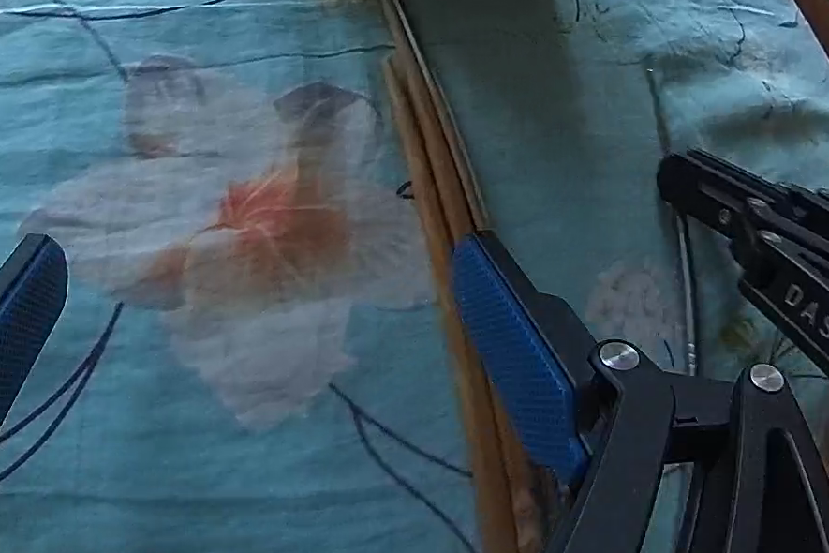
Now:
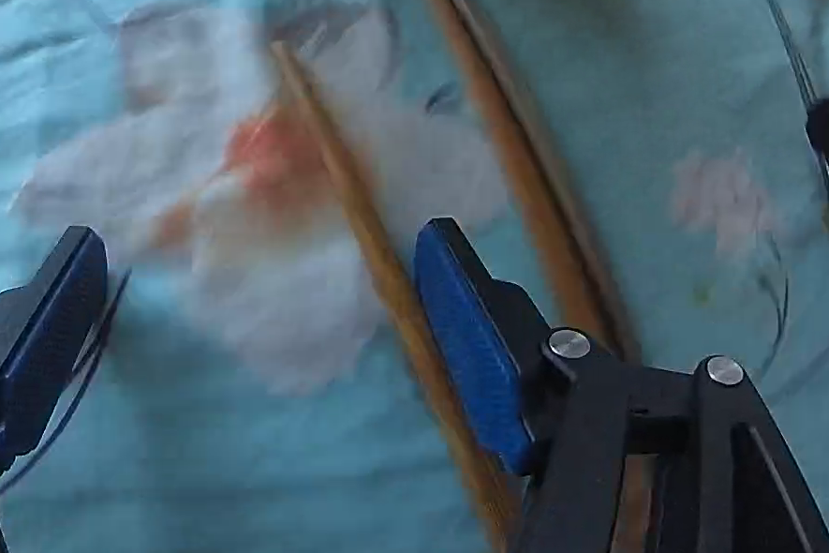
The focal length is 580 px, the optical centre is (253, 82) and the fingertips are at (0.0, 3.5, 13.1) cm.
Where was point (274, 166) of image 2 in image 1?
[261, 226]
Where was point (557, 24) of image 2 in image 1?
[515, 134]
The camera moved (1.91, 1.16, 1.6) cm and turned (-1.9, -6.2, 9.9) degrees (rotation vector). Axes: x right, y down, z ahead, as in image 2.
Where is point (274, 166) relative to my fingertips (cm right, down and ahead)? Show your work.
In image 1: (261, 226)
Lens distortion: small
With the camera's turn undone = (261, 226) rotated by (1.9, 6.2, -9.9) degrees = (347, 198)
Shift in x = 347 - 274 = 73 px
Pixels from centre = 347 - 253 = 94 px
Depth = (focal length * move right - pixels from centre * move ahead) / shift = (580 * 1.91 - 94 * 1.6) / 73 = (1107.8 - 150.4) / 73 = 957.4 / 73 = 13.1 cm
Right of the camera = (x - centre x) * depth / focal length = (274 - 253) * 13.1 / 580 = 0.5 cm
Down from the camera = (y - centre y) * depth / focal length = (166 - 82) * 13.1 / 580 = 1.9 cm
Offset = (right, down, depth) - fingertips = (0.5, 1.9, 13.1) - (0.0, 3.5, 13.1) = (0.5, -1.6, 0.0) cm
Would the fingertips close on that exact spot? maybe
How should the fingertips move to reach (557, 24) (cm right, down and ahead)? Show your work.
In image 1: (515, 134)
Lens distortion: too large to triangulate
Estimated depth ~ 15.4 cm
Right of the camera ~ 9.0 cm
Down from the camera ~ -1.7 cm
Offset = (right, down, depth) - fingertips = (9.0, -1.7, 15.4) - (0.0, 3.5, 13.1) = (9.0, -5.2, 2.3) cm
Would the fingertips close on that exact spot? no
